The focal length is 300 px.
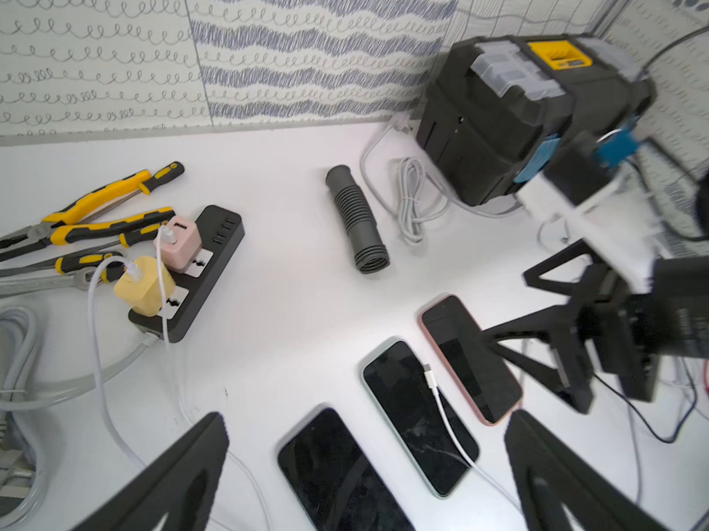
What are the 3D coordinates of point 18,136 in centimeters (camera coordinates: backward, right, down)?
(-44.5, -48.2, -17.5)

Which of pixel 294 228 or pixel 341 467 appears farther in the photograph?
pixel 294 228

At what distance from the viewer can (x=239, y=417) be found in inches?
12.46

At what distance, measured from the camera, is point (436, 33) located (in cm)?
52.5

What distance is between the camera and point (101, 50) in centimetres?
39.7

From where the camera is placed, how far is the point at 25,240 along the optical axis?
346mm

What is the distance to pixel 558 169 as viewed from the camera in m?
0.176

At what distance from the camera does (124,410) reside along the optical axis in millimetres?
303

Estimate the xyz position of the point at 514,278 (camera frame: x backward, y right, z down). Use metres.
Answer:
(-0.467, 0.257, 0.018)

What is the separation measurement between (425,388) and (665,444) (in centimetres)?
34.0

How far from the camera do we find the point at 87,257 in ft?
1.146

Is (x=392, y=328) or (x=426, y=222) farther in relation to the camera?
(x=426, y=222)

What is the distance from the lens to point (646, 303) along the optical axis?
171 millimetres

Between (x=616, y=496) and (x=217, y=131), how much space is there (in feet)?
1.996

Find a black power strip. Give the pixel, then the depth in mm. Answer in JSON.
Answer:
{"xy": [196, 271], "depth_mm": 349}

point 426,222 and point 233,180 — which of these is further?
point 426,222

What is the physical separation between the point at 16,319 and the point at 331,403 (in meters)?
0.325

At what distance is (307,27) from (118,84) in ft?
0.932
